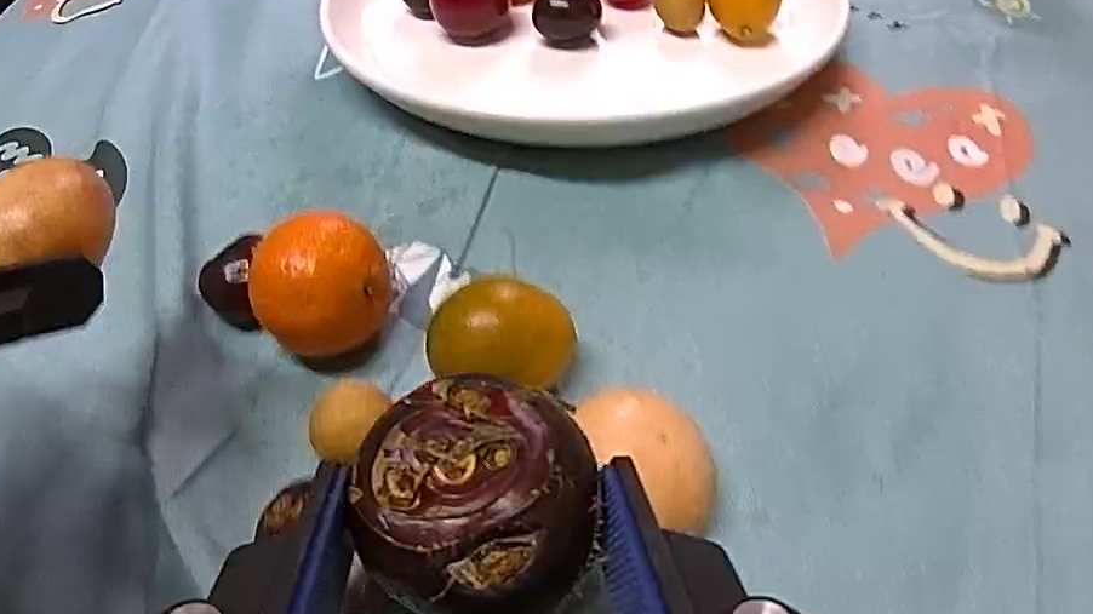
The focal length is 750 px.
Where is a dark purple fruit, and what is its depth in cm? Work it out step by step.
Position in the image: (224, 279)
Edge pixels: (228, 246), (228, 322)
Span in the image = 322 - 246 = 76 px
Physical span: about 2.7 cm
Depth = focal length * physical span / span in the image = 750 * 2.7 / 76 = 26.6 cm
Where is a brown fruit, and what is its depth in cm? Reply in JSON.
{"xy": [50, 207], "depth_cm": 15.5}
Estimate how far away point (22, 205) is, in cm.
15.2
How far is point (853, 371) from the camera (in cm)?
21.0
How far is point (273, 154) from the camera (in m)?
0.322
